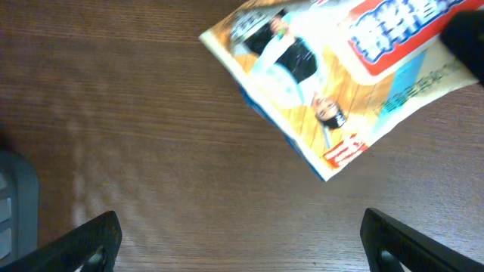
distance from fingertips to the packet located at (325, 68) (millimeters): 111
